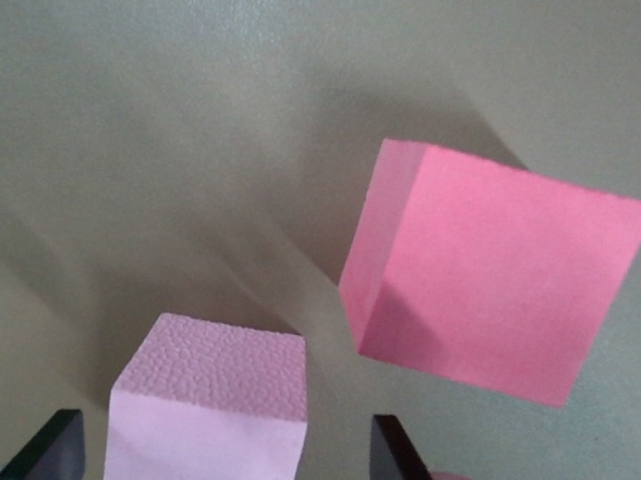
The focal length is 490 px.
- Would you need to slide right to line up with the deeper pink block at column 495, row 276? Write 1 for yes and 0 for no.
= 1
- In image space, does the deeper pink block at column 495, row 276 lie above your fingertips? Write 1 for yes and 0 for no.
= 1
